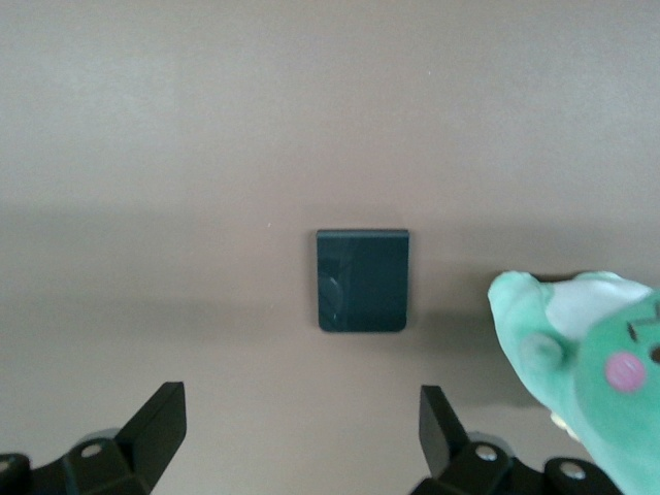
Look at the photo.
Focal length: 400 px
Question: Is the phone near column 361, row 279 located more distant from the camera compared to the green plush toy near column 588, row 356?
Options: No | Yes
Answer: Yes

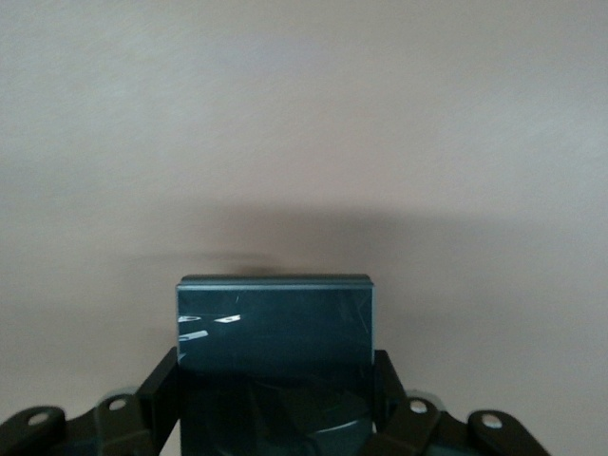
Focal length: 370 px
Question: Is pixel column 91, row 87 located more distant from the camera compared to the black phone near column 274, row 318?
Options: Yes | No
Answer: Yes

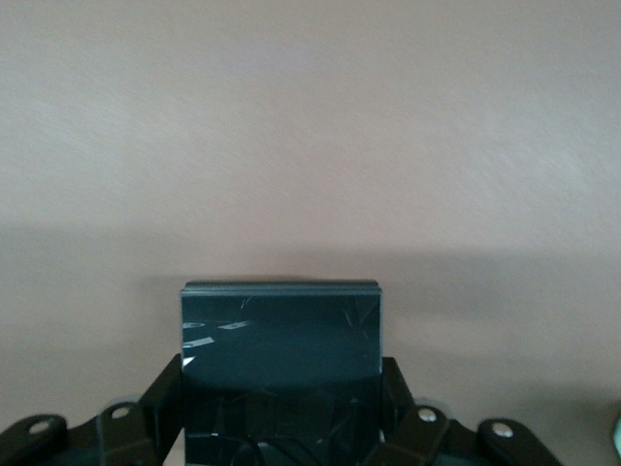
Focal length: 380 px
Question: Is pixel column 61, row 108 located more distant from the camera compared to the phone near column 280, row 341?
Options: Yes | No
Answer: Yes

